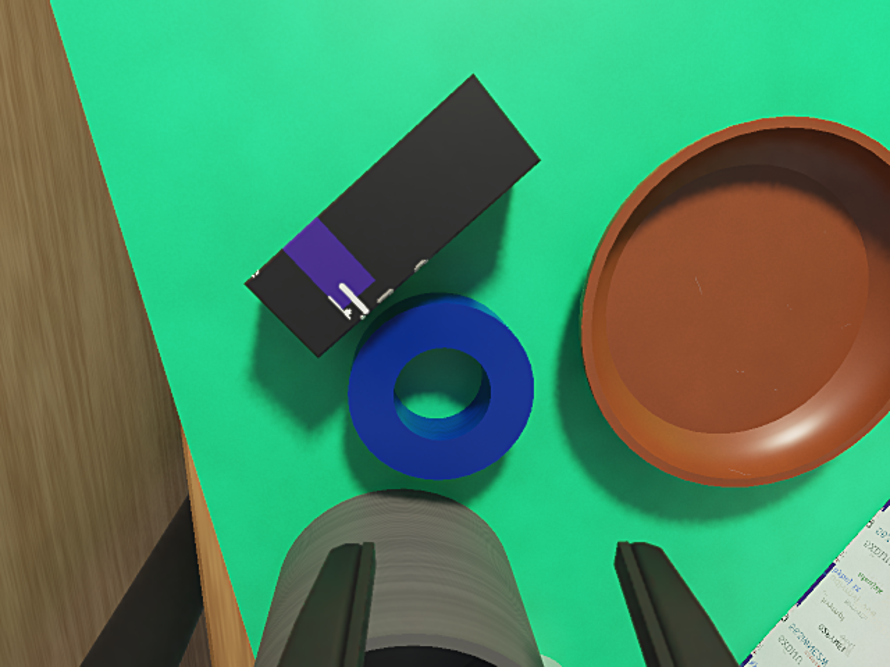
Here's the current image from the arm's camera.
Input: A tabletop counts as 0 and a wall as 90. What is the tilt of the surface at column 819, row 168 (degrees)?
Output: ~37 degrees
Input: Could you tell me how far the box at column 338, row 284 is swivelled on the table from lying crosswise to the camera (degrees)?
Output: ~41 degrees
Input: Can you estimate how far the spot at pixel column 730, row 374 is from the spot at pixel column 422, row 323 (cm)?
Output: ~11.7 centimetres
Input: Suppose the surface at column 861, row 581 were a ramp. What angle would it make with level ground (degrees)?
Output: ~90 degrees
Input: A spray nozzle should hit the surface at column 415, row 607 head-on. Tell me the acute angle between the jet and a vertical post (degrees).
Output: ~90 degrees
